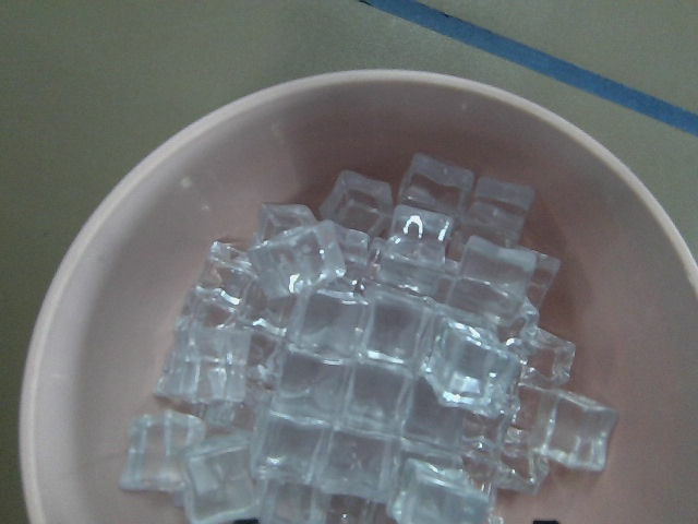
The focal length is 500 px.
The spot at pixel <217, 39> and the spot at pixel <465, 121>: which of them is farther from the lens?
Farther: the spot at pixel <217, 39>
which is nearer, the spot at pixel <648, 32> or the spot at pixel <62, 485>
The spot at pixel <62, 485> is closer to the camera.
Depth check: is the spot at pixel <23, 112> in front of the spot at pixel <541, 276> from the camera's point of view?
no
